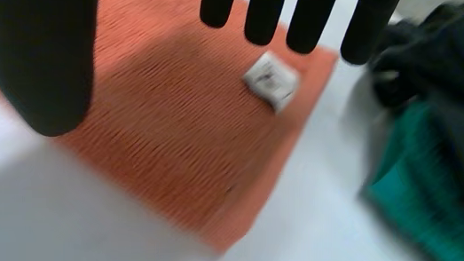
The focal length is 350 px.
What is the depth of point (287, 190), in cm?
19.6
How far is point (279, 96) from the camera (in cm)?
24.1
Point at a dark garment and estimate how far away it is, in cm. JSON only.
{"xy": [455, 80], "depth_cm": 18.4}
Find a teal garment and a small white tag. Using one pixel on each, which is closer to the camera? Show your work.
Teal garment: at (438, 211), depth ≈ 18.2 cm
Small white tag: at (270, 82), depth ≈ 24.4 cm
Depths: 18.2 < 24.4
Closer to the camera: teal garment
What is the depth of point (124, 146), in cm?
16.1
